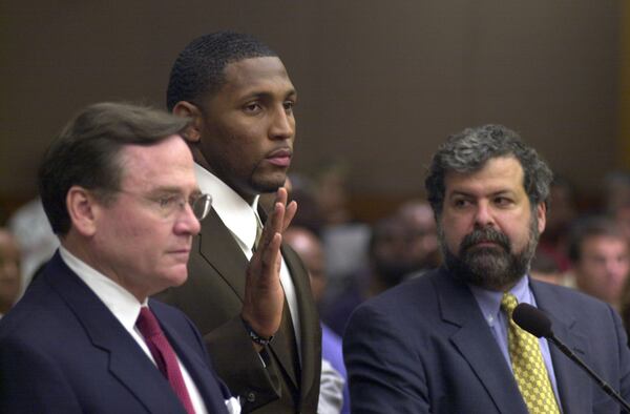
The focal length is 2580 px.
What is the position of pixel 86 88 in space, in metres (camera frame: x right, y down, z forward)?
(-1.66, -0.86, 18.75)

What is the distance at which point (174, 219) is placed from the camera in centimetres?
458

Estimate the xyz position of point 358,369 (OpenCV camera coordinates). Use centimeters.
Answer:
(11, 39, 626)

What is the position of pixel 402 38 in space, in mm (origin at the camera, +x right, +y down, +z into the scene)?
(643, -1236, 18922)

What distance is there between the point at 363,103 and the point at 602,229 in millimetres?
7926

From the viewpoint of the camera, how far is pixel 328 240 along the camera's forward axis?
15.6 metres

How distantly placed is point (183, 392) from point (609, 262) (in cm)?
643

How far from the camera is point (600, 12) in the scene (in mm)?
18766

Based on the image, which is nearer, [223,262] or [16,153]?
[223,262]

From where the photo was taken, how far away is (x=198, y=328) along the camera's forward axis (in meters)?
5.64

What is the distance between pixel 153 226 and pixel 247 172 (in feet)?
4.23

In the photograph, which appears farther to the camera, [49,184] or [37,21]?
[37,21]

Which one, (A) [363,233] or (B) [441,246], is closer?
(B) [441,246]

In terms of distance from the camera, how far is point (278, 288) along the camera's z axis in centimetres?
538

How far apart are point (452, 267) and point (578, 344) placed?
14.7 inches

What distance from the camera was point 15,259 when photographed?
9484 millimetres

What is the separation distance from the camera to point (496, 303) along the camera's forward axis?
21.4 feet

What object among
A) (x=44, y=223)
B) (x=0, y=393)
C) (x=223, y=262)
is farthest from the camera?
(x=44, y=223)

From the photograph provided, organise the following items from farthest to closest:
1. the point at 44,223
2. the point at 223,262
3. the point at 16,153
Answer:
the point at 16,153 → the point at 44,223 → the point at 223,262

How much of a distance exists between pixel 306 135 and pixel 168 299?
538 inches

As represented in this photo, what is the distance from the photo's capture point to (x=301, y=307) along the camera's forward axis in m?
5.96

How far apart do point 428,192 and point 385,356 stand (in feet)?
2.62

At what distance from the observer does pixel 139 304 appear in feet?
15.3
